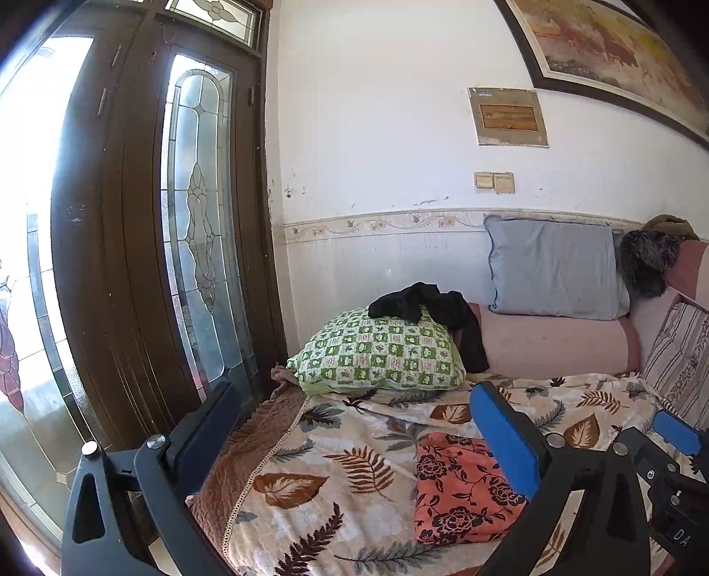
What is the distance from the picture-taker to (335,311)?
134.5cm

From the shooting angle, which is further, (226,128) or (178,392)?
(226,128)

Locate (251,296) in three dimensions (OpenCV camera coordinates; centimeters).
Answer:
(-46.4, -3.7, 118.3)

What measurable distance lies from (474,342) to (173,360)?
1.03m

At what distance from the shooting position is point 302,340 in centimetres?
148.0

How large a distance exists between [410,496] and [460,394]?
1.338ft

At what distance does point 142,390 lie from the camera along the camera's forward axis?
0.65 metres

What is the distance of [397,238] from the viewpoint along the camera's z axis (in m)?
1.13

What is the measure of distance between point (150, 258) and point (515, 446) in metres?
0.97

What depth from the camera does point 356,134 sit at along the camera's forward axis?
1.07 m

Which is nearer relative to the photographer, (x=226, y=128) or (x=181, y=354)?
(x=181, y=354)

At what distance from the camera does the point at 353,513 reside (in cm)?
39.4

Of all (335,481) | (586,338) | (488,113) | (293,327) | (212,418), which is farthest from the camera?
(293,327)

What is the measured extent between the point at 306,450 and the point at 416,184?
3.424ft

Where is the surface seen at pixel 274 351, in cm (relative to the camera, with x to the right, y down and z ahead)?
(-40.7, 23.8, 133.9)

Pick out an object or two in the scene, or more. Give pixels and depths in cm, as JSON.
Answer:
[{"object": "leaf-print bedspread", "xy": [336, 448], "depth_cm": 59.9}, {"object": "pink bolster", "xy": [550, 340], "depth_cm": 74.3}, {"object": "grey pillow", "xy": [554, 270], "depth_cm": 79.7}, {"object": "brown glazed door", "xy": [133, 266], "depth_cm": 63.3}, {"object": "green checked pillow", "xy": [377, 354], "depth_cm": 77.3}, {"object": "crumpled black garment", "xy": [445, 309], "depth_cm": 87.8}]

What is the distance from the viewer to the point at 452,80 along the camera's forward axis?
830 mm

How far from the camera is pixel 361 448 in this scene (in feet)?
1.93
